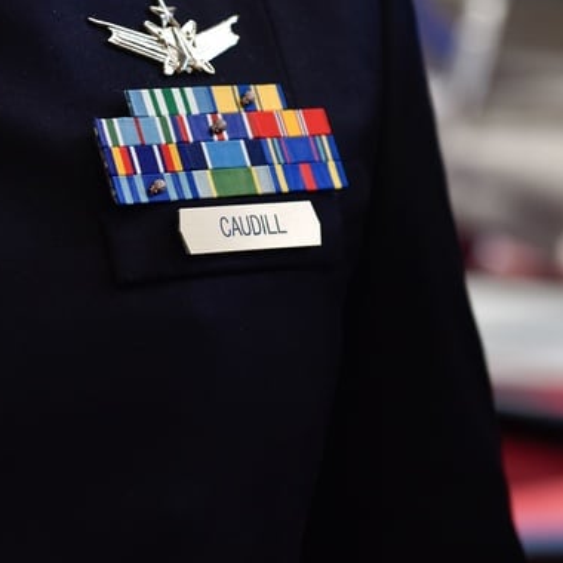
Operator: What's the span of the silver wing insignia pin along its longest direction?
Robot: It's about 6.1 cm long.
Operator: From end to end, how long is the white name tag plate?
Robot: Maybe 5.8 cm.
Operator: Estimate the distance between the camera and the silver wing insignia pin.
Robot: The silver wing insignia pin sits about 116.5 cm away.
